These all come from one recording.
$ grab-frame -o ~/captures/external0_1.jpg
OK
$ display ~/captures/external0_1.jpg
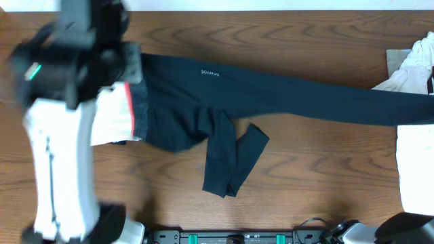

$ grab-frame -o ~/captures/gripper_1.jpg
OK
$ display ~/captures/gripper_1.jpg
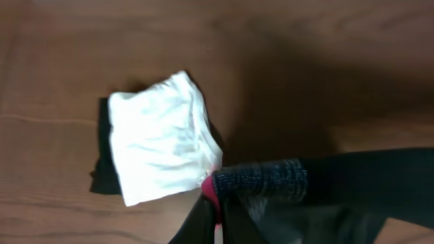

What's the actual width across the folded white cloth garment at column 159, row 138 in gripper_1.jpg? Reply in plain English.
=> The real width of the folded white cloth garment at column 159, row 138 in gripper_1.jpg is roughly 19 cm.
